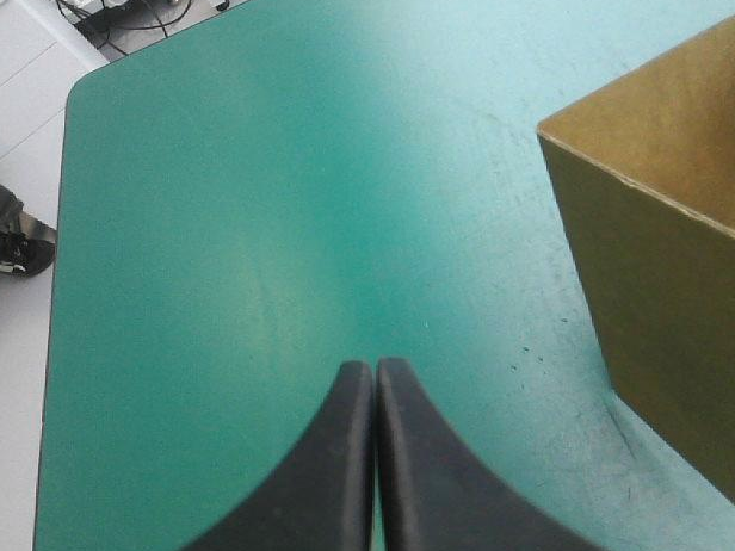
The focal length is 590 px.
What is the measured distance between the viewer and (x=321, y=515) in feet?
0.22

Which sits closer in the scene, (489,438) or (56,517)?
(489,438)

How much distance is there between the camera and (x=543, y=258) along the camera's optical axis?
0.38m

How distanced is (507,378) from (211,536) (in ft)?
1.03

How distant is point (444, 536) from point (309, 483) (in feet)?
0.06

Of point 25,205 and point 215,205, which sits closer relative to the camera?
point 215,205

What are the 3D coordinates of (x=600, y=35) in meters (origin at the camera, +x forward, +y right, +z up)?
(0.440, 0.175, 0.181)

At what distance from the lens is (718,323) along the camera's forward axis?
192 millimetres

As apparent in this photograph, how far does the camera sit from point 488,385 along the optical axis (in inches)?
14.29

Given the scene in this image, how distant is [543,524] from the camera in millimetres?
66

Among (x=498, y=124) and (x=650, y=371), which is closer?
(x=650, y=371)

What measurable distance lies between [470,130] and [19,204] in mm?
1694

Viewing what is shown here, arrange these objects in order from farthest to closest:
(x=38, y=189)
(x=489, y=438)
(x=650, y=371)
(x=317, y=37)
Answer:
(x=38, y=189) > (x=317, y=37) > (x=489, y=438) > (x=650, y=371)

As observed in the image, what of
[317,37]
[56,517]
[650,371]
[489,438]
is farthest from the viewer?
[317,37]

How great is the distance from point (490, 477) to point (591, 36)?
0.45 meters

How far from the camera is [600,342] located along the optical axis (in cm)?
31.4

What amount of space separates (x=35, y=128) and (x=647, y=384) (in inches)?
72.71

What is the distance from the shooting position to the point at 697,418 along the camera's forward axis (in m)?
0.26

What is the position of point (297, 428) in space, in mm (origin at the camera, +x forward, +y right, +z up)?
(391, -45, -100)

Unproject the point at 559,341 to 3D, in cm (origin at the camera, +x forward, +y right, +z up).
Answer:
(36.0, 11.6, -4.0)

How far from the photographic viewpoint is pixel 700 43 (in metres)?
0.23

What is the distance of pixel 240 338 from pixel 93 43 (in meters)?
2.16

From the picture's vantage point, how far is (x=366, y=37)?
518 mm
